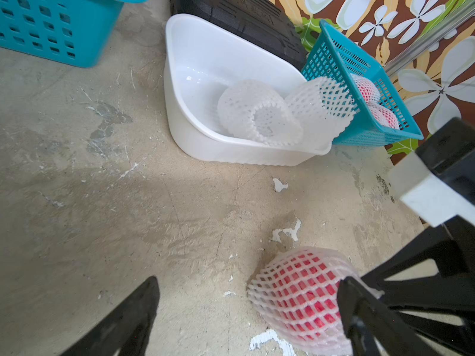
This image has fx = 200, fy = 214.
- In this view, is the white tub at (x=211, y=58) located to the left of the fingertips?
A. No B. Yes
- B
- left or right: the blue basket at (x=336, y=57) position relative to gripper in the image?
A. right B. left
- A
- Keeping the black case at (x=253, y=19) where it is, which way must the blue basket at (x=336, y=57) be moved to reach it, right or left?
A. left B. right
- A
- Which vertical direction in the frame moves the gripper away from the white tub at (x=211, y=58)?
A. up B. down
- B
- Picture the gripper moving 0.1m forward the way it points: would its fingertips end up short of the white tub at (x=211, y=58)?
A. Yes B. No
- A
